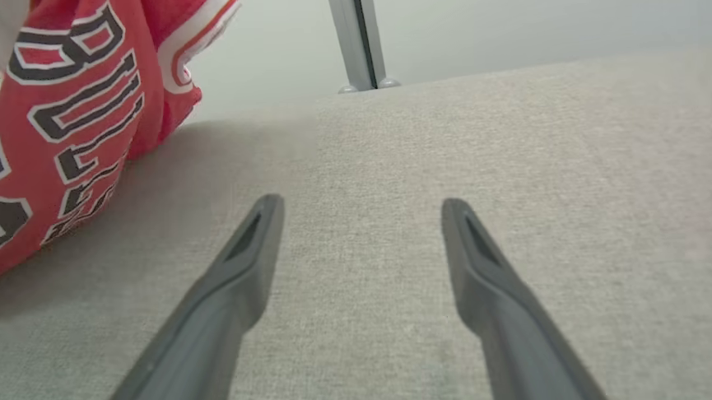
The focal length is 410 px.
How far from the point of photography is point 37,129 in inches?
7.31

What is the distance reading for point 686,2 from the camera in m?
0.52

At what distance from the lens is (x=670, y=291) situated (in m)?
0.16

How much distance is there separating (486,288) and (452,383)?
9.0 centimetres

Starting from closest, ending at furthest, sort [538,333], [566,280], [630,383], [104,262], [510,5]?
[538,333], [630,383], [566,280], [104,262], [510,5]

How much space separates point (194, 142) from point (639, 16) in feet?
1.99

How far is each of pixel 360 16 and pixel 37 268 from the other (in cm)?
53.2

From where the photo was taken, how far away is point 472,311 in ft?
0.27

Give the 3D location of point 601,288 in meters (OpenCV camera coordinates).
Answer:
(0.103, 0.037, 0.166)

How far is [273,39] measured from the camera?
644 millimetres

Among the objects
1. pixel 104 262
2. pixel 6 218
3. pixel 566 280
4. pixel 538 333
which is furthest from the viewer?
pixel 104 262

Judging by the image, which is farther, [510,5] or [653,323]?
[510,5]

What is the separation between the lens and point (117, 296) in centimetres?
22.1

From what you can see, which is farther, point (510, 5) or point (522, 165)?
point (510, 5)

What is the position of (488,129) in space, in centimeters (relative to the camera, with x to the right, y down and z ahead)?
(9.1, -4.9, 27.3)

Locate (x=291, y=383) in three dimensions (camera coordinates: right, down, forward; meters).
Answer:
(-0.026, 0.073, 0.163)

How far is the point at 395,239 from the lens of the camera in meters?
0.21

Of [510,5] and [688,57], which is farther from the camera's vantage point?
[510,5]

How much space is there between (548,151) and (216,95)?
2.044 feet

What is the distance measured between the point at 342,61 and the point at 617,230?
54.7 cm

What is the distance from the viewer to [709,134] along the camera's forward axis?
0.23 metres

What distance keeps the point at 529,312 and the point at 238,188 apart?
237mm

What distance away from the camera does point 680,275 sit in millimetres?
163
